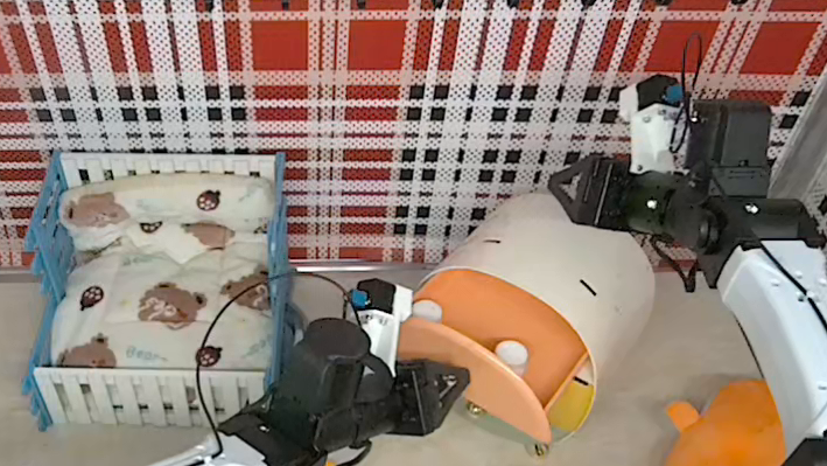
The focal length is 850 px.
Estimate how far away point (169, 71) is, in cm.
104.1
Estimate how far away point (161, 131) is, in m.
1.127
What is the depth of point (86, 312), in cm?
107.4
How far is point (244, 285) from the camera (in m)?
1.095
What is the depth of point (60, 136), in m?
1.128
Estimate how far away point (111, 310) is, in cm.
108.2
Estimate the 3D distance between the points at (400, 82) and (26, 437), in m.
0.642
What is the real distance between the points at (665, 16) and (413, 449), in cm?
58.1
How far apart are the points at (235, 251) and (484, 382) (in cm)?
43.2
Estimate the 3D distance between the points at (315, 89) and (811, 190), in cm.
66.6
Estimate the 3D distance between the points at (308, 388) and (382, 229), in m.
0.615
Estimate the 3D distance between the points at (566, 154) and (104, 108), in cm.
61.3
